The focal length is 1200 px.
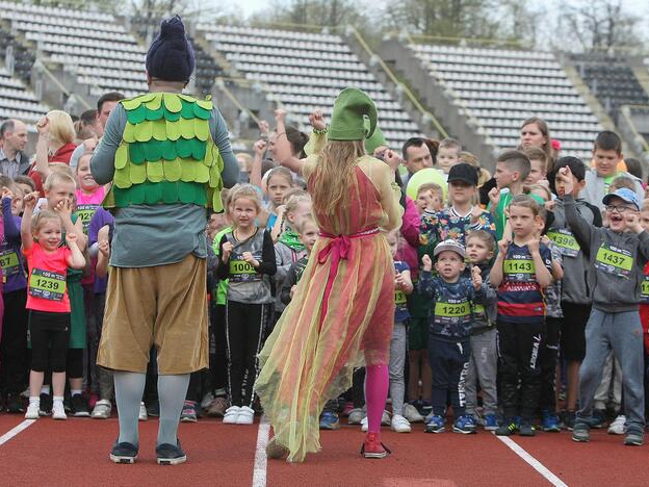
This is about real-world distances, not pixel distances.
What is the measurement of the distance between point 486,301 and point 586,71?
24.5m

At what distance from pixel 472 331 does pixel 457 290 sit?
14.1 inches

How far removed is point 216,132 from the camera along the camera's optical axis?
22.7ft

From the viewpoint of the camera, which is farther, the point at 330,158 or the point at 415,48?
the point at 415,48

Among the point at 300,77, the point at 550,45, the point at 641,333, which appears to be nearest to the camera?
the point at 641,333

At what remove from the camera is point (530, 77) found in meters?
31.3

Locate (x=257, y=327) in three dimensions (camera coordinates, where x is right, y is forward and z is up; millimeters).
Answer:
(-519, 9276, -648)

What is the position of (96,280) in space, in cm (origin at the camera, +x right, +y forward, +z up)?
(-179, 942, -29)

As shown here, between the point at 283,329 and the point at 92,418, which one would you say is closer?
the point at 283,329

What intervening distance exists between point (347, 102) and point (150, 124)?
123 centimetres

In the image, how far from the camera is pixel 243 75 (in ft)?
95.1

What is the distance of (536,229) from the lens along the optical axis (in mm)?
8883

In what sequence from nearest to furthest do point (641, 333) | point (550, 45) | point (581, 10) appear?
1. point (641, 333)
2. point (550, 45)
3. point (581, 10)

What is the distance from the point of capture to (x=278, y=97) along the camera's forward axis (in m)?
27.9

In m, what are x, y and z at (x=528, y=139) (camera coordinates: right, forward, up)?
(1.80, 10.57, 0.91)

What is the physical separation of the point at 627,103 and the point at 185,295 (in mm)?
25679

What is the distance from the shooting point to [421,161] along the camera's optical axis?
37.2 ft

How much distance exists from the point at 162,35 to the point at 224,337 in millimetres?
3249

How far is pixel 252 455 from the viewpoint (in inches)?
289

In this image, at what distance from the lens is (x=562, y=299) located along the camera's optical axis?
9.44 m

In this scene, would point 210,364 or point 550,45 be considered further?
point 550,45

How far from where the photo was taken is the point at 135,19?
3056cm

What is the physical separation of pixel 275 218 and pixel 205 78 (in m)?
17.8
